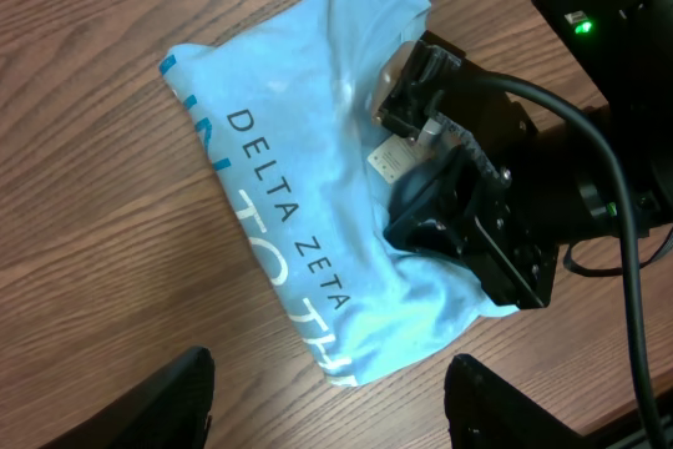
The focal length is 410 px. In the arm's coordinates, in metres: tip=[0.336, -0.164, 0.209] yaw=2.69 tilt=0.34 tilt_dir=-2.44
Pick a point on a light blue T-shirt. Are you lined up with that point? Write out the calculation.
Light blue T-shirt: at (305, 162)
Spot straight below the gripper: (292, 238)
Offset right in the picture ≈ 0.009 m
Offset up in the picture ≈ 0.050 m
Picture right, in the arm's axes = (cos(yaw), sin(yaw)) = (cos(2.69), sin(2.69)) = (-0.900, 0.436)
Picture up, in the arm's axes = (-sin(yaw), cos(yaw)) = (-0.436, -0.900)
Move = offset right * picture right + offset up * picture up = 0.009 * (-0.900, 0.436) + 0.050 * (-0.436, -0.900) = (-0.030, -0.041) m
Target = tip + move = (0.336, -0.164) + (-0.030, -0.041) = (0.306, -0.205) m
Distance to move = sqrt((-0.030)^2 + (-0.041)^2) = 0.051 m
Lined up (within 0.02 m)? 0.051 >= 0.02, so no
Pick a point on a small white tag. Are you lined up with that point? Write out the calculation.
Small white tag: at (393, 159)
Spot straight below the gripper: (292, 238)
Offset right in the picture ≈ 0.070 m
Offset up in the picture ≈ 0.053 m
Picture right, in the arm's axes = (cos(yaw), sin(yaw)) = (cos(2.69), sin(2.69)) = (-0.900, 0.436)
Picture up, in the arm's axes = (-sin(yaw), cos(yaw)) = (-0.436, -0.900)
Move = offset right * picture right + offset up * picture up = 0.070 * (-0.900, 0.436) + 0.053 * (-0.436, -0.900) = (-0.086, -0.017) m
Target = tip + move = (0.336, -0.164) + (-0.086, -0.017) = (0.250, -0.181) m
Distance to move = sqrt((-0.086)^2 + (-0.017)^2) = 0.088 m
Lined up (within 0.02 m)? 0.088 >= 0.02, so no
